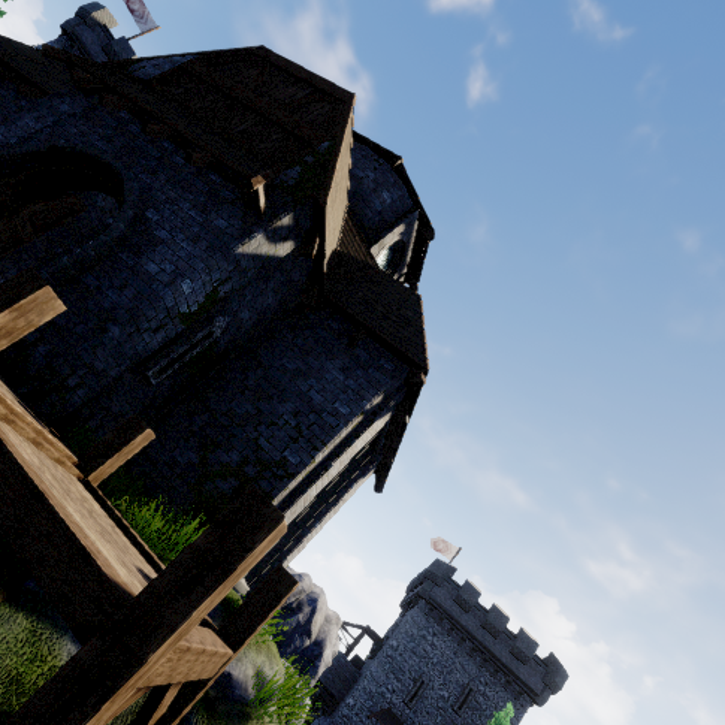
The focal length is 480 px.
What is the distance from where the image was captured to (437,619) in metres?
37.0

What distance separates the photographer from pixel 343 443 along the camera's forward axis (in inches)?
403

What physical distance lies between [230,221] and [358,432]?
502 cm

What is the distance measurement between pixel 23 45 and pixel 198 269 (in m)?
18.2

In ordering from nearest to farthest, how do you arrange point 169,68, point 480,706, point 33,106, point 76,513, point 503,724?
point 76,513
point 33,106
point 169,68
point 503,724
point 480,706

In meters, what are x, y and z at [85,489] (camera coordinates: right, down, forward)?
(-3.67, 1.69, 6.06)

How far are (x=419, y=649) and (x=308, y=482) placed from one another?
108 ft

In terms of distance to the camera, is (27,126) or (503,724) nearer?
(27,126)

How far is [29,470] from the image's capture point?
3.32 metres

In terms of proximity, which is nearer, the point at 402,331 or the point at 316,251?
the point at 316,251

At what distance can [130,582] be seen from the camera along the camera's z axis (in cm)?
391

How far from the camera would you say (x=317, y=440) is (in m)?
9.61

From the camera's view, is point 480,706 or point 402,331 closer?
point 402,331

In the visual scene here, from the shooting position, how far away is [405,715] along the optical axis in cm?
3352

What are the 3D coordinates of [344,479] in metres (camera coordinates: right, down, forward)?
(-0.52, 3.21, 13.05)

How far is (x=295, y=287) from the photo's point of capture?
10889 millimetres

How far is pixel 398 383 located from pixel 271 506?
7.93 meters

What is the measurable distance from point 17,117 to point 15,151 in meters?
1.56

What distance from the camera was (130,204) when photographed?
26.9 feet

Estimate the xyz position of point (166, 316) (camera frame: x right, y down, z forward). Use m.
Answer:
(-3.25, -0.76, 7.72)

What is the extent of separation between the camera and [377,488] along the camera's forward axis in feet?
51.6

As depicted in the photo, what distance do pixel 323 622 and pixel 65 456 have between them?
12.7 meters

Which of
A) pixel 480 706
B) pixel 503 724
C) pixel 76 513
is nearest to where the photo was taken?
pixel 76 513
